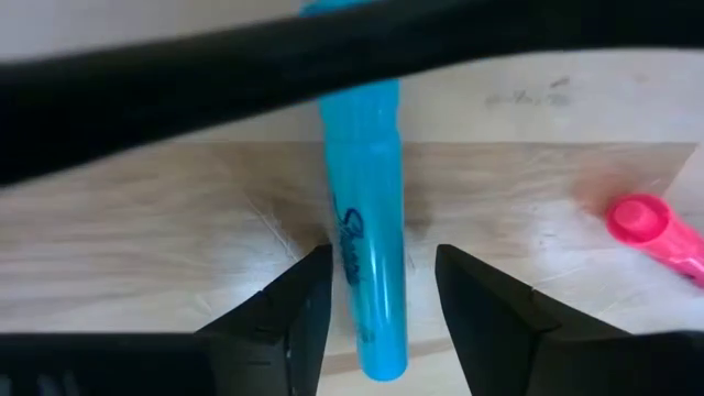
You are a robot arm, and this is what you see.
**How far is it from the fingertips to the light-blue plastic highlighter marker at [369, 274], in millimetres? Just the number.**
15

